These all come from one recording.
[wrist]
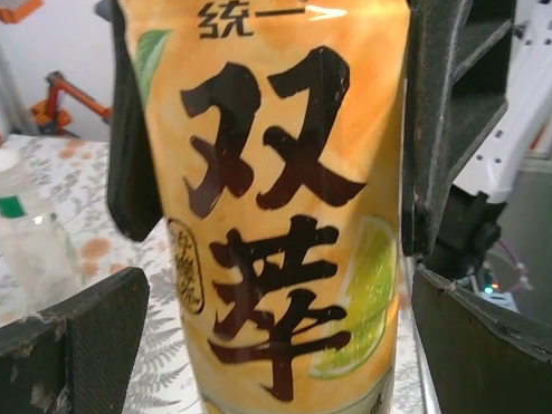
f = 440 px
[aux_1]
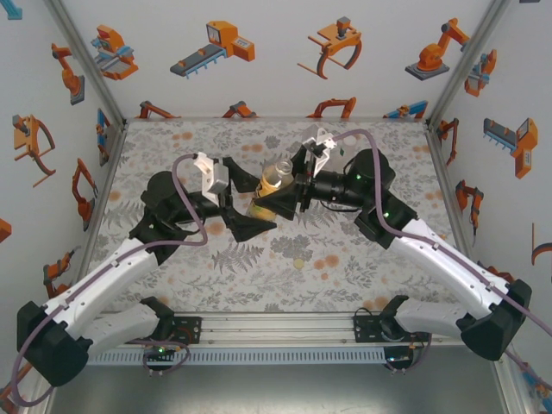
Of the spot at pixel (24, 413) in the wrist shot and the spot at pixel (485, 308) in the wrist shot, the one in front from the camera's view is the spot at pixel (24, 413) in the wrist shot.
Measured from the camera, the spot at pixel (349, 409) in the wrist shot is 4.2 in away.
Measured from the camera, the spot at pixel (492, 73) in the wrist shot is 5.1 in away.
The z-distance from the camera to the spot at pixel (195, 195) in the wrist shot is 3.5 in.
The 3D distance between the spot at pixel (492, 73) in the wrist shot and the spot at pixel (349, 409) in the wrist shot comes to 4.1 in.
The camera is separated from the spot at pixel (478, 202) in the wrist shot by 18.1 in.
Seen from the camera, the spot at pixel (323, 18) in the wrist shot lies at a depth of 2.9 in.
